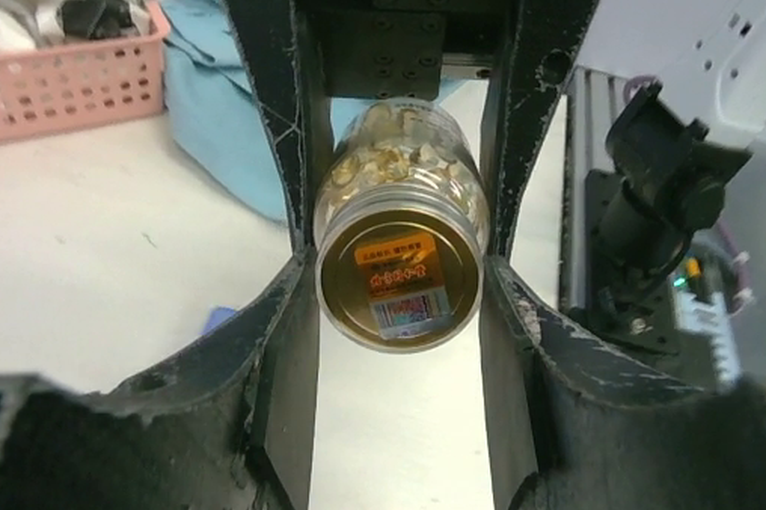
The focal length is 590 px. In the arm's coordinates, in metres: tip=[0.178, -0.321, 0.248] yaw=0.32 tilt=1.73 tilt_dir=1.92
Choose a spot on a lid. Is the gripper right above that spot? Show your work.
Lid: pixel (397, 273)
Going straight down, the gripper lands at: (402, 265)
Offset right in the image ≈ -0.003 m
Offset up in the image ≈ -0.012 m
Image right, in the arm's axes = (cos(yaw), sin(yaw)) = (cos(0.32), sin(0.32)) = (0.949, 0.315)
Image up, in the arm's axes = (-sin(yaw), cos(yaw)) = (-0.315, 0.949)
Move = offset right × image right + offset up × image up = -0.003 × (0.949, 0.315) + (-0.012) × (-0.315, 0.949) = (0.001, -0.012) m
Target = tip + move = (0.178, -0.321) + (0.001, -0.012) = (0.179, -0.333) m
Length of the move = √(0.001² + (-0.012)²) = 0.012 m
Lined up (within 0.02 m)? 0.012 < 0.02, so yes
